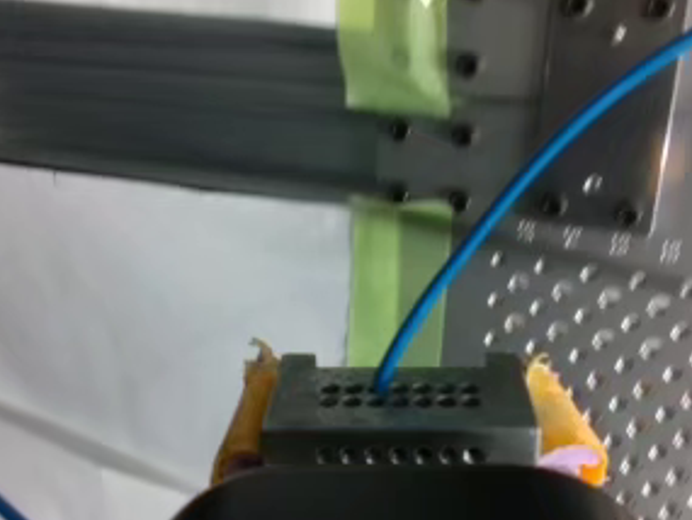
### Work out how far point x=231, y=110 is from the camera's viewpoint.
around 37.1 centimeters

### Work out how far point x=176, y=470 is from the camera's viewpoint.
around 46.4 centimeters

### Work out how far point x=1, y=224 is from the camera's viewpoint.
around 46.9 centimeters

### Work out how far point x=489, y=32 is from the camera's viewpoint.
around 30.4 centimeters

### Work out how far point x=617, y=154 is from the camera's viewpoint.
around 29.1 centimeters

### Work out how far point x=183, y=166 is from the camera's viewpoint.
around 39.3 centimeters

